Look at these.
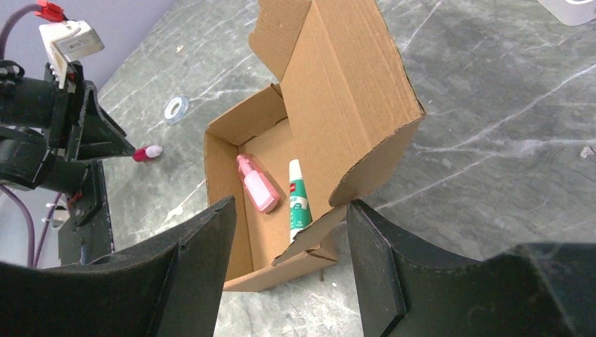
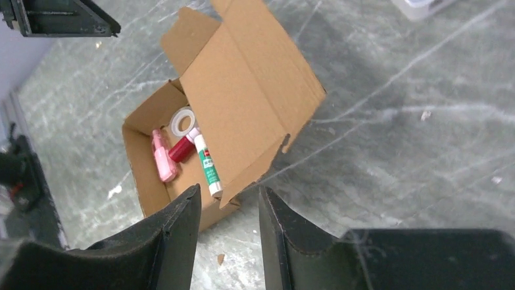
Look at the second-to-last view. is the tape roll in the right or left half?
left

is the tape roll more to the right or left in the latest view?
left

